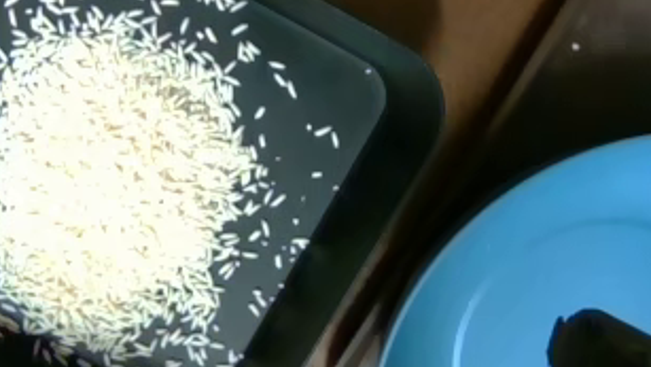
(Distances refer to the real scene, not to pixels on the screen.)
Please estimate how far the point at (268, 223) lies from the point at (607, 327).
18.6 cm
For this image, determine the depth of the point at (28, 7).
23.9 cm
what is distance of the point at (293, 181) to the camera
26.8 cm
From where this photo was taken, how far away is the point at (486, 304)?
28.3 cm
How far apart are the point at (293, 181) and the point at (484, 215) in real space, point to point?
7.3 cm
